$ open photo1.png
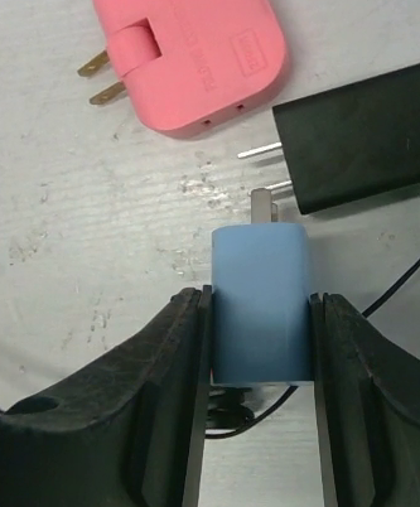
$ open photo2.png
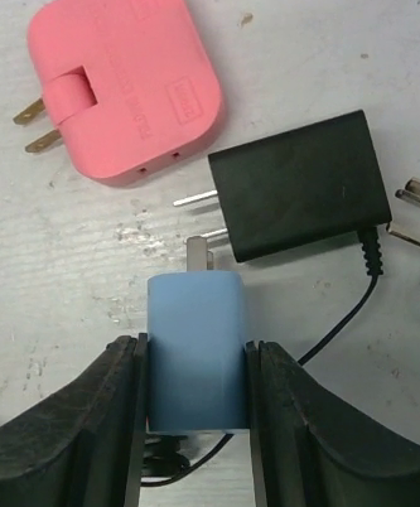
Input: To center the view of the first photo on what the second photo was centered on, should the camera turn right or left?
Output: right
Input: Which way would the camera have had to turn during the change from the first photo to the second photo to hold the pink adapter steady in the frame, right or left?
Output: left
